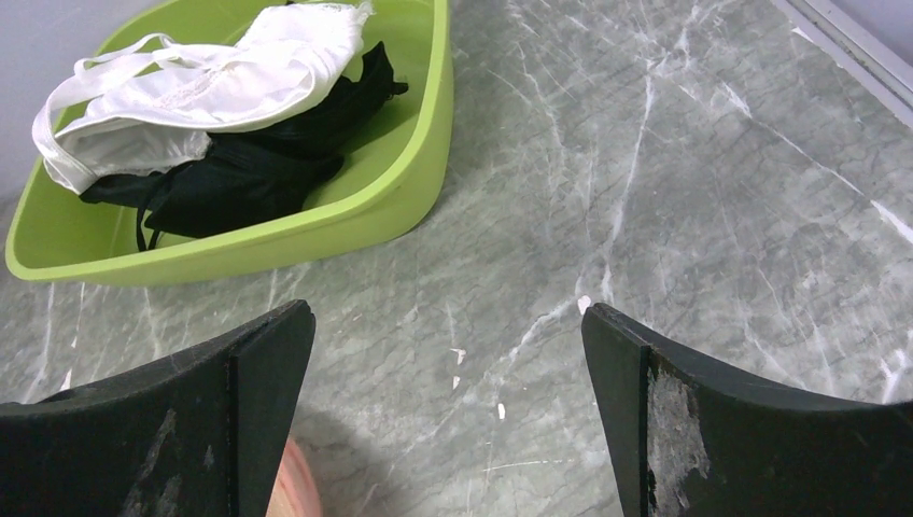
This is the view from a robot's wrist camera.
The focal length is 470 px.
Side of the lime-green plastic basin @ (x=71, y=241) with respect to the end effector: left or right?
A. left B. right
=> A
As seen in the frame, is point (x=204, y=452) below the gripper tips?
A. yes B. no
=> A
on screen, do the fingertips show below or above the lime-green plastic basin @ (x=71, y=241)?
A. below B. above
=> A
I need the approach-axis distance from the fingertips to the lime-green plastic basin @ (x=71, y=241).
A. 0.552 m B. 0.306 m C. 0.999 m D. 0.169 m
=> D
